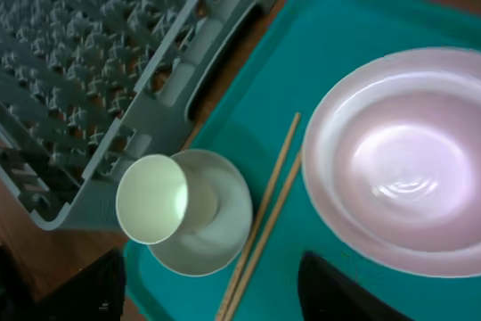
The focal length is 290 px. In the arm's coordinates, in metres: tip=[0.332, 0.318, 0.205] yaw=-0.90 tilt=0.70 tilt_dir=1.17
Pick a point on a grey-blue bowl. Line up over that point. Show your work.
Grey-blue bowl: at (222, 236)
Spot straight below the gripper: (289, 230)
Gap right in the image ≈ -0.069 m
Gap up in the image ≈ -0.008 m
Image right, in the arm's axes = (cos(yaw), sin(yaw)) = (cos(-0.90), sin(-0.90)) = (0.622, -0.783)
Image up, in the arm's axes = (-sin(yaw), cos(yaw)) = (0.783, 0.622)
Move = gap right * image right + gap up * image up = -0.069 * (0.622, -0.783) + (-0.008) * (0.783, 0.622) = (-0.049, 0.049) m
New position = tip + move = (0.332, 0.318) + (-0.049, 0.049) = (0.283, 0.367) m
Distance to move = sqrt((-0.049)^2 + 0.049^2) = 0.069 m
Lined up before moving (within 0.02 m)? 0.069 >= 0.02, so no
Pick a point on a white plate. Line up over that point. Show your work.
White plate: at (324, 218)
Spot straight below the gripper: (289, 230)
Gap right in the image ≈ 0.034 m
Gap up in the image ≈ 0.012 m
Image right, in the arm's axes = (cos(yaw), sin(yaw)) = (cos(-0.90), sin(-0.90)) = (0.622, -0.783)
Image up, in the arm's axes = (-sin(yaw), cos(yaw)) = (0.783, 0.622)
Move = gap right * image right + gap up * image up = 0.034 * (0.622, -0.783) + 0.012 * (0.783, 0.622) = (0.031, -0.019) m
New position = tip + move = (0.332, 0.318) + (0.031, -0.019) = (0.363, 0.299) m
Distance to move = sqrt(0.031^2 + (-0.019)^2) = 0.036 m
Lined up before moving (within 0.02 m)? 0.036 >= 0.02, so no
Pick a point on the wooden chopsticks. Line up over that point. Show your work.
Wooden chopsticks: at (271, 214)
Spot straight below the gripper: (289, 230)
Gap right in the image ≈ -0.017 m
Gap up in the image ≈ 0.016 m
Image right, in the arm's axes = (cos(yaw), sin(yaw)) = (cos(-0.90), sin(-0.90)) = (0.622, -0.783)
Image up, in the arm's axes = (-sin(yaw), cos(yaw)) = (0.783, 0.622)
Move = gap right * image right + gap up * image up = -0.017 * (0.622, -0.783) + 0.016 * (0.783, 0.622) = (0.002, 0.023) m
New position = tip + move = (0.332, 0.318) + (0.002, 0.023) = (0.334, 0.341) m
Distance to move = sqrt(0.002^2 + 0.023^2) = 0.023 m
Lined up before moving (within 0.02 m)? 0.023 >= 0.02, so no
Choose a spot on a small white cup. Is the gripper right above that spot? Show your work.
Small white cup: at (152, 198)
Spot straight below the gripper: (289, 230)
Gap right in the image ≈ -0.105 m
Gap up in the image ≈ 0.028 m
Image right, in the arm's axes = (cos(yaw), sin(yaw)) = (cos(-0.90), sin(-0.90)) = (0.622, -0.783)
Image up, in the arm's axes = (-sin(yaw), cos(yaw)) = (0.783, 0.622)
Move = gap right * image right + gap up * image up = -0.105 * (0.622, -0.783) + 0.028 * (0.783, 0.622) = (-0.043, 0.100) m
New position = tip + move = (0.332, 0.318) + (-0.043, 0.100) = (0.289, 0.418) m
Distance to move = sqrt((-0.043)^2 + 0.100^2) = 0.109 m
Lined up (within 0.02 m)? 0.109 >= 0.02, so no
